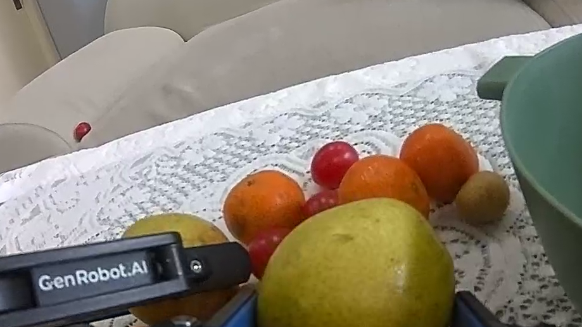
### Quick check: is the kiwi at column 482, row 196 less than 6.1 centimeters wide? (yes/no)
yes

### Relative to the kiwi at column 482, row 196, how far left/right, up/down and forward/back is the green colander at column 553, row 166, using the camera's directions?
2.3 centimeters to the right; 1.3 centimeters up; 3.7 centimeters back

